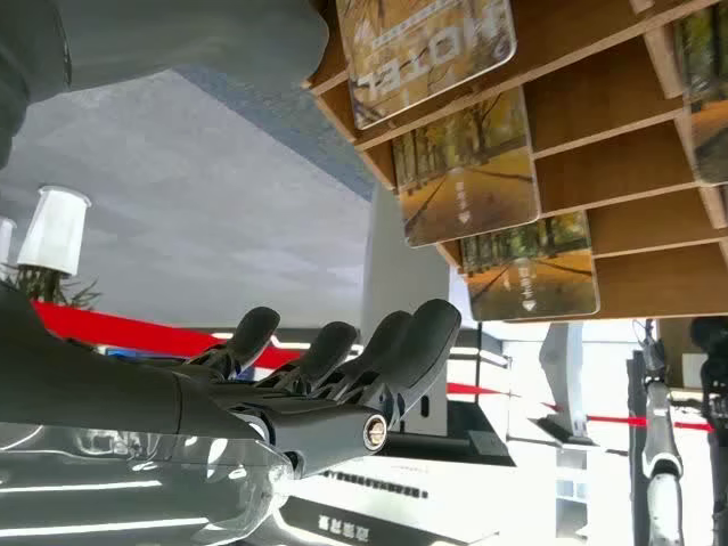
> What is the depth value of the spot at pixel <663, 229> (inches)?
about 6.1 inches
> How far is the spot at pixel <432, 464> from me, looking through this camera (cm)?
about 96.2 centimetres
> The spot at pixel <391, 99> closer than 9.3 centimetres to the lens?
no
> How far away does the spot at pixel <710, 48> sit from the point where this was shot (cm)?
about 11.5 centimetres
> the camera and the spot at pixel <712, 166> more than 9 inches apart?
no
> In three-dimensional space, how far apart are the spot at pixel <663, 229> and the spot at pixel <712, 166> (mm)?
about 44 millimetres
